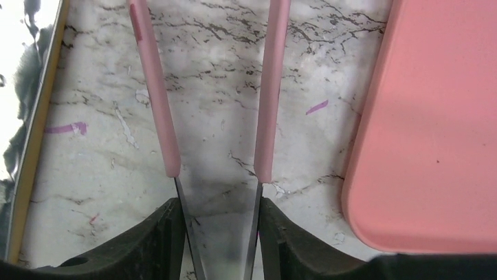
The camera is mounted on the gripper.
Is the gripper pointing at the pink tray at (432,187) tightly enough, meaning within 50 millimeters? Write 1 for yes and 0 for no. 0
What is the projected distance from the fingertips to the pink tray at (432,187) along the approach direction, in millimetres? 16
